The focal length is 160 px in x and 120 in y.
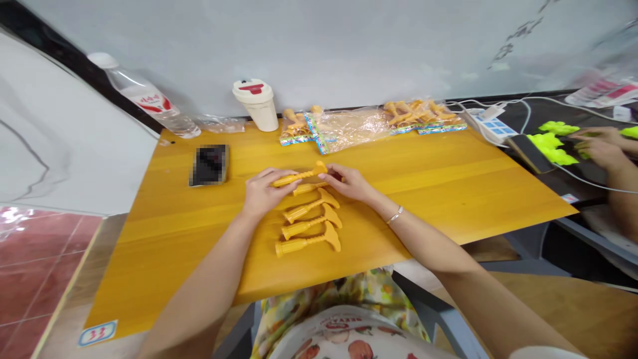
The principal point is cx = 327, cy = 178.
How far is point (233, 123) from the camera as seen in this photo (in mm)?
488

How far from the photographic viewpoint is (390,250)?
0.311 meters

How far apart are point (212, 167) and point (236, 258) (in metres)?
0.332

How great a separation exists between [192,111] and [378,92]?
1040 mm

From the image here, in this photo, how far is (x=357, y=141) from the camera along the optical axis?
45.6cm

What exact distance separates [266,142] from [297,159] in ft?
0.415

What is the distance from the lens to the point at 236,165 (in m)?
0.417

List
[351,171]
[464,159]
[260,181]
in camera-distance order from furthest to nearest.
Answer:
[464,159]
[351,171]
[260,181]

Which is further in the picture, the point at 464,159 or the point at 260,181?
the point at 464,159

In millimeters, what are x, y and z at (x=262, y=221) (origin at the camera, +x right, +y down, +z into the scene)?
(-139, 122, 334)

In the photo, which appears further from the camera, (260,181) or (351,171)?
(351,171)

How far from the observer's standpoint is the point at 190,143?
1.468 ft

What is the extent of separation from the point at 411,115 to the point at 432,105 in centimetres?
11.7

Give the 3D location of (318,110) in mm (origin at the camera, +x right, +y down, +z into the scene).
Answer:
(-30, -280, 490)

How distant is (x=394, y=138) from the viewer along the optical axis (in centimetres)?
48.8

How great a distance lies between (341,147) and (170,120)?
438 mm

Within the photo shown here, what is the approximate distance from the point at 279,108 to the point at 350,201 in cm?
43.6

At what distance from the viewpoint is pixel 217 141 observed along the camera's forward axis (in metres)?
0.463

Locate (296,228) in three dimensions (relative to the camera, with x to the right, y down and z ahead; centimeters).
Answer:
(-6.2, 13.0, 30.6)

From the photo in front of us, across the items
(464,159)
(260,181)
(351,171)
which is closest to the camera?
(260,181)

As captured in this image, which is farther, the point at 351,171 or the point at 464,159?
the point at 464,159

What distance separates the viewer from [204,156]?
1.487ft

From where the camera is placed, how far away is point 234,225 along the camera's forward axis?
0.260 m
